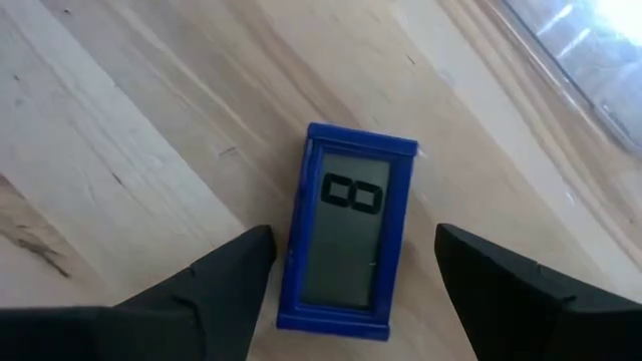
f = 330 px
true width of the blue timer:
0.033 meters
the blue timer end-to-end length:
0.058 meters
